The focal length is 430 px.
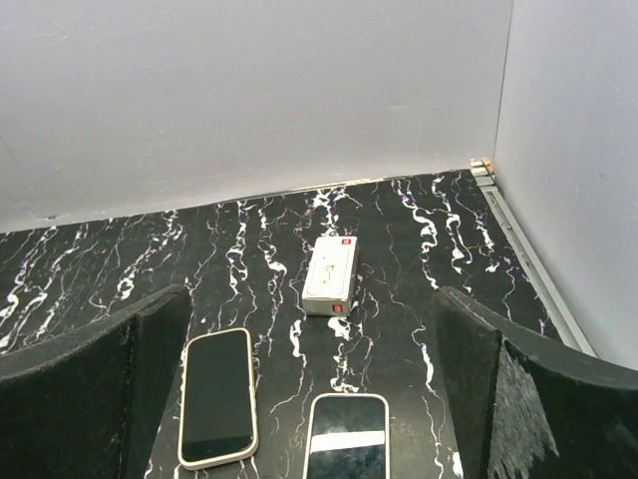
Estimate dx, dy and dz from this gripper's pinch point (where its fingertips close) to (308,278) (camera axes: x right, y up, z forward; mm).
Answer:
(-9, -29, 379)

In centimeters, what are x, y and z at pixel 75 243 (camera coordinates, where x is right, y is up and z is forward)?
(-39.9, -0.7, 71.3)

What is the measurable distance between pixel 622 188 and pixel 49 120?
763 mm

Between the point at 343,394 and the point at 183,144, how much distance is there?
1.568 ft

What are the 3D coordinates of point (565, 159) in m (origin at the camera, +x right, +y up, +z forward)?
(0.281, 0.091, 0.482)

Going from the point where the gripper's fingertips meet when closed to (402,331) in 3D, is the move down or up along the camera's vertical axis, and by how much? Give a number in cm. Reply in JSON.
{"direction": "down", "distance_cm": 8.6}

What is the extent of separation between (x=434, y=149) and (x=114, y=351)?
2.254 feet

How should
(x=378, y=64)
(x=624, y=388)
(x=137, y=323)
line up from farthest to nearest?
1. (x=378, y=64)
2. (x=137, y=323)
3. (x=624, y=388)

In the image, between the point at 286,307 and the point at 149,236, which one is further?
the point at 149,236

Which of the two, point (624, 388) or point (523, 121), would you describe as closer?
point (624, 388)

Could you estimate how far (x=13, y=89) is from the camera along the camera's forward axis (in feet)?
2.105

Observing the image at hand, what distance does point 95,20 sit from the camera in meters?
0.588

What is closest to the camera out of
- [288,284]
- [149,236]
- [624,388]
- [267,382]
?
[624,388]

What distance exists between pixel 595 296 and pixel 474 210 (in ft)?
0.736

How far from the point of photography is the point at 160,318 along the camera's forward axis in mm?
126

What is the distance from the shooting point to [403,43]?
0.613 metres

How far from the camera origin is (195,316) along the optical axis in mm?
553

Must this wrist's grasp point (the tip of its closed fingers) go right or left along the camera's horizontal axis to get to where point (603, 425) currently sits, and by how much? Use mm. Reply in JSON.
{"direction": "right", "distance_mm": 43}

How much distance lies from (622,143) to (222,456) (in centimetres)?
46.2

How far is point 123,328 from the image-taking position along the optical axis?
104 millimetres

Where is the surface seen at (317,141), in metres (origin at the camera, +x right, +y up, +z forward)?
(-0.002, 0.160, 0.705)

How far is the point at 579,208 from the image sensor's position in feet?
1.505

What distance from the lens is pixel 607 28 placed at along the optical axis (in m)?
0.380

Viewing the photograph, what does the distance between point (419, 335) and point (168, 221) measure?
1.501 feet

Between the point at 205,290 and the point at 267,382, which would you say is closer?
the point at 267,382

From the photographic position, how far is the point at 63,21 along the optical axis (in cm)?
58.7

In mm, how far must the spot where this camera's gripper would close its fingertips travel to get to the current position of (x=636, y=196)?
359
